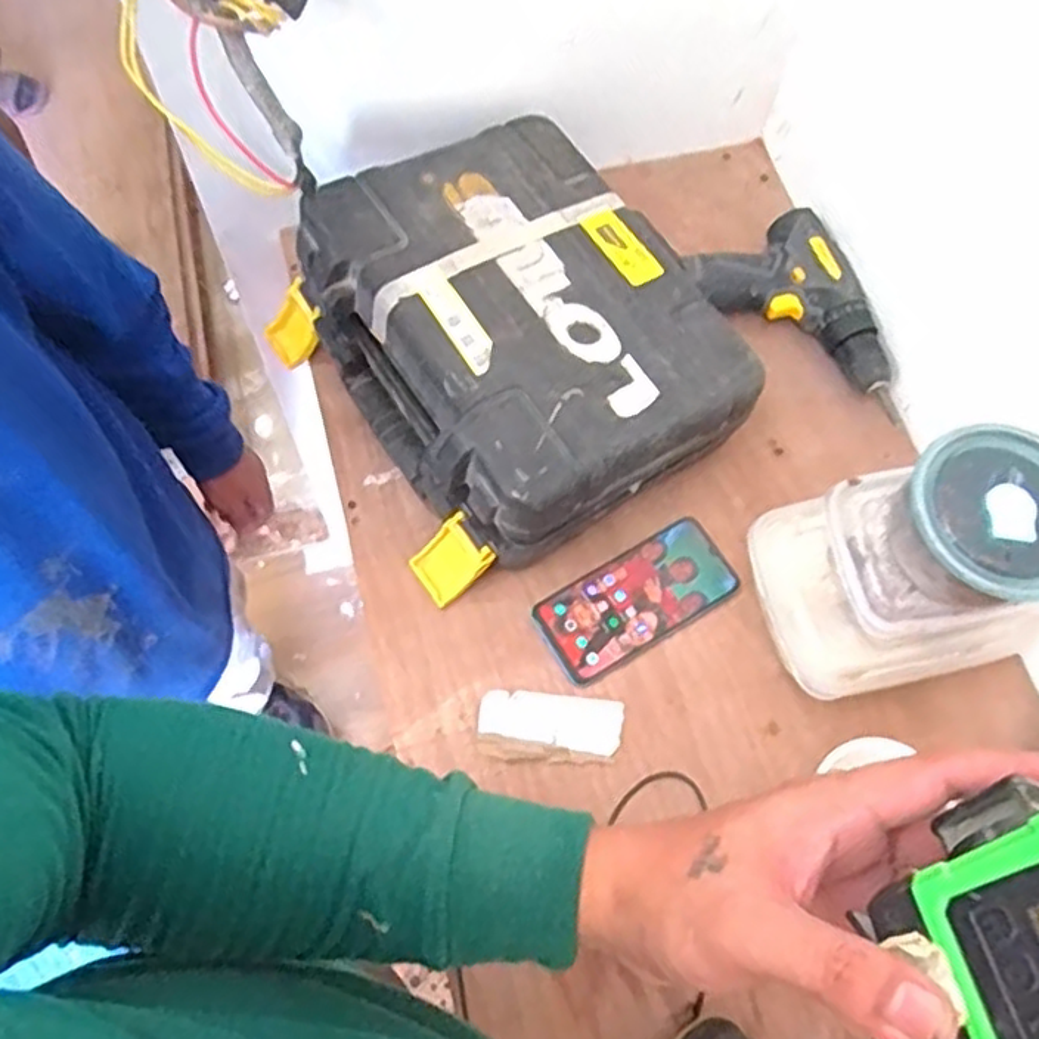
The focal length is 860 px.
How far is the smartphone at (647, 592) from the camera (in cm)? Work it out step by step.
Edge pixels: (552, 652), (720, 551)
True span across the view ≈ 15.8 cm
Apparent span = sqrt((720 - 552)^2 + (652 - 551)^2) = 196 px
Depth = focal length * true span / apparent span = 860 * 15.8 / 196 = 69.3 cm
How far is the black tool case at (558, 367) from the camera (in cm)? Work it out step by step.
Edge pixels: (345, 176), (574, 535)
True span across the view ≈ 34.7 cm
Apparent span = sqrt((574 - 345)^2 + (535 - 176)^2) = 426 px
Depth = focal length * true span / apparent span = 860 * 34.7 / 426 = 70.1 cm
